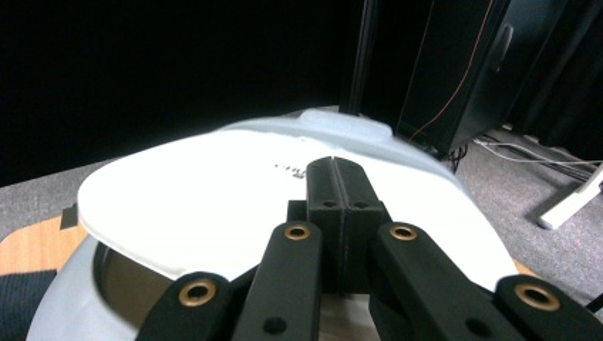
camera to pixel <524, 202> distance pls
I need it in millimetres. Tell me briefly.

Seen from the camera, pixel <524, 202> lies at a depth of 1462 millimetres.

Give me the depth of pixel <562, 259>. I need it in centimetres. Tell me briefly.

Pixel <562, 259> has a depth from the camera of 120.6 centimetres.

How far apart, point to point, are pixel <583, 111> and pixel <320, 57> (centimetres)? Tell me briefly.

The Euclidean distance from pixel <583, 111> to pixel <320, 57> measures 143.7 centimetres.

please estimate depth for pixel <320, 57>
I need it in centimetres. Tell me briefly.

The z-distance from the camera to pixel <320, 57> is 159.8 centimetres.

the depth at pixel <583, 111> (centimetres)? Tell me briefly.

The depth of pixel <583, 111> is 164.3 centimetres.

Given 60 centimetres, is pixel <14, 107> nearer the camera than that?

No

